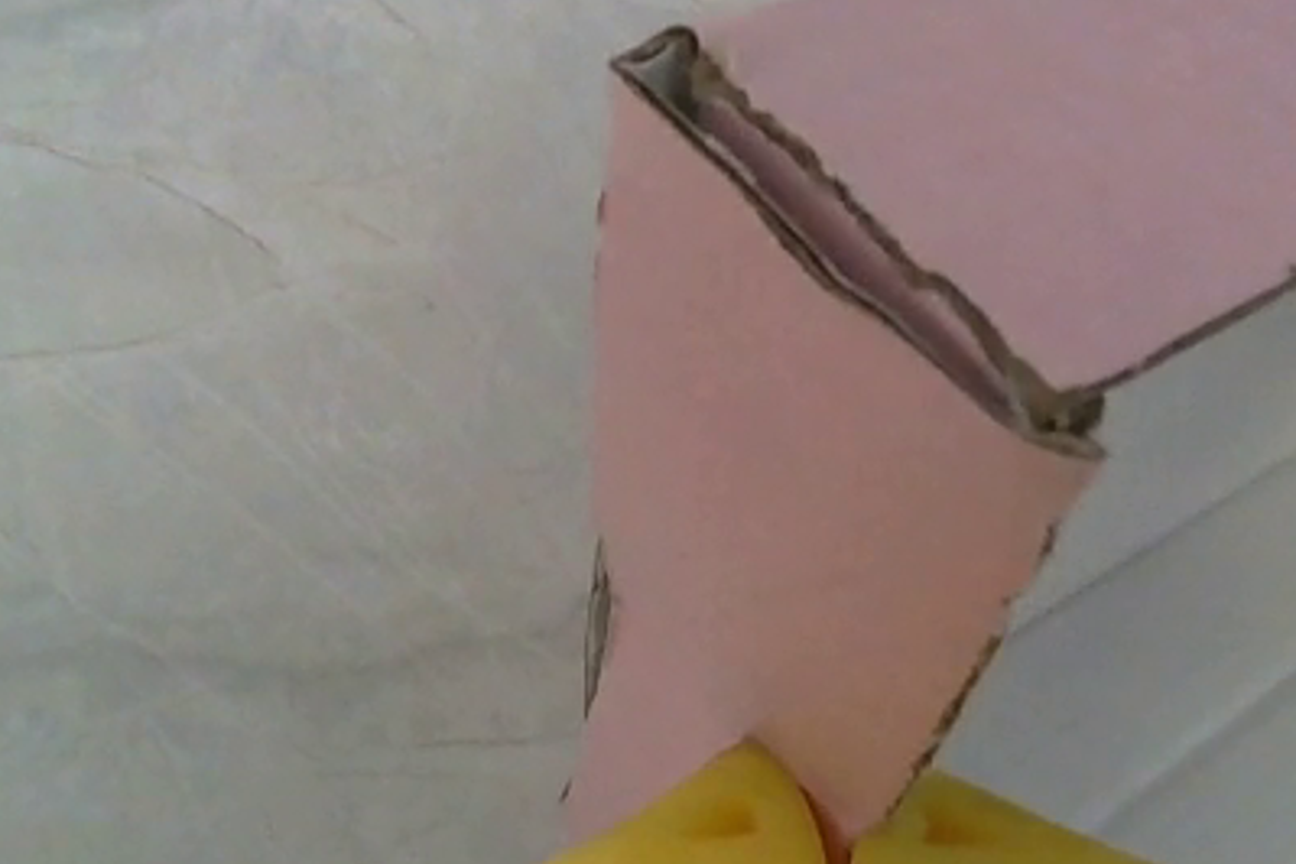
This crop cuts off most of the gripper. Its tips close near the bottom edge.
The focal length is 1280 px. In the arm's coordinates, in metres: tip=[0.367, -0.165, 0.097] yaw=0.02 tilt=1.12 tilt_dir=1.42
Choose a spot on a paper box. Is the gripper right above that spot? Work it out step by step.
Paper box: pixel (1011, 241)
Where the gripper would land: (840, 840)
Gap right in the image ~ -0.008 m, after correcting for the viewing angle (in raw pixels, the point is right of the landing spot)
Gap up in the image ~ 0.014 m
Image right, in the arm's axes = (cos(yaw), sin(yaw)) = (cos(0.02), sin(0.02)) = (1.000, 0.020)
Image up, in the arm's axes = (-sin(yaw), cos(yaw)) = (-0.020, 1.000)
Move = gap right * image right + gap up * image up = -0.008 * (1.000, 0.020) + 0.014 * (-0.020, 1.000) = (-0.008, 0.014) m
Target = tip + move = (0.367, -0.165) + (-0.008, 0.014) = (0.359, -0.151) m
Length of the move = sqrt((-0.008)**2 + 0.014**2) = 0.016 m
Lined up (within 0.02 m)? 0.016 < 0.02, so yes
